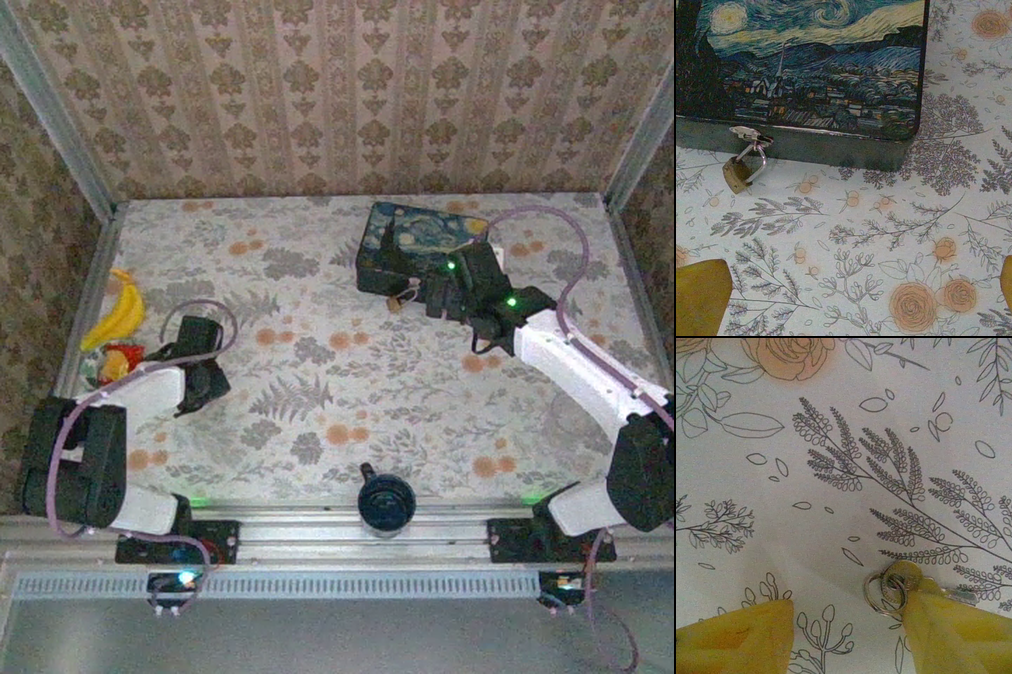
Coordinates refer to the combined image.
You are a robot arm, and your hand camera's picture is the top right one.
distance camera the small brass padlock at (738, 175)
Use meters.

0.249 meters or so.

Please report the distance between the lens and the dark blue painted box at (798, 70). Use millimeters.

Somewhere near 202 millimeters.

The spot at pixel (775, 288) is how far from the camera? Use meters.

Estimated at 0.244 meters.

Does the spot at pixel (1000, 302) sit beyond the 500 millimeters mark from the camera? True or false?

false

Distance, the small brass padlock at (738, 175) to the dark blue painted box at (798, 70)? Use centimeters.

About 10.9 centimeters apart.

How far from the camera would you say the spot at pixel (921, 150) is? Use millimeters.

Maybe 263 millimeters.

